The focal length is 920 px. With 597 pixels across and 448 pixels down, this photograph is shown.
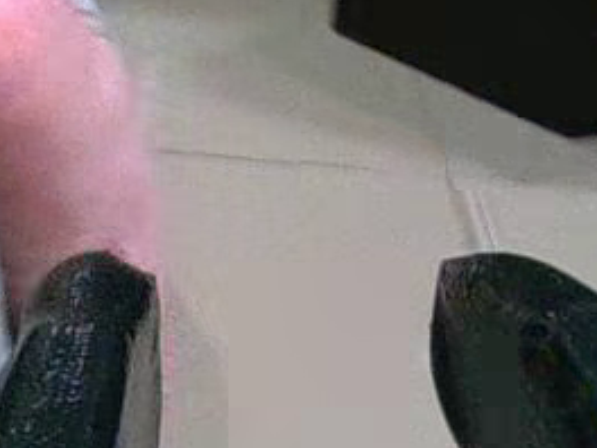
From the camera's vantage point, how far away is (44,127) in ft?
1.81

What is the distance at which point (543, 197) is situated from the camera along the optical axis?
993 mm

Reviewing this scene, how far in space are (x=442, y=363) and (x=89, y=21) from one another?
0.58 m

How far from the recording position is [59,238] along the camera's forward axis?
0.58 m

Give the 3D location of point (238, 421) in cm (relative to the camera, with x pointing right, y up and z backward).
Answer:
(-4.9, -15.8, -73.1)

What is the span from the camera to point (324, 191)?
37.43 inches

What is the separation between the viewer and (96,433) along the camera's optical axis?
64mm

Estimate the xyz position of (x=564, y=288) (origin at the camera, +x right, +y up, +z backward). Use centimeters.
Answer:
(2.3, -0.6, -8.2)

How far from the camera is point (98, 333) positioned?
0.07 metres

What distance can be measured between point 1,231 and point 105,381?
0.51 meters

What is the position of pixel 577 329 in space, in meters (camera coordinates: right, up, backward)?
(0.022, -0.008, -0.075)

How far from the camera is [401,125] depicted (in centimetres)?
106.5

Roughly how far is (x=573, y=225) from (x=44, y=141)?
604mm

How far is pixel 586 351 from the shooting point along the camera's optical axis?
0.07 m

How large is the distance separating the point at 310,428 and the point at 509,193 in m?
0.39

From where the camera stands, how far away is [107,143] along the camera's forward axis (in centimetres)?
62.9
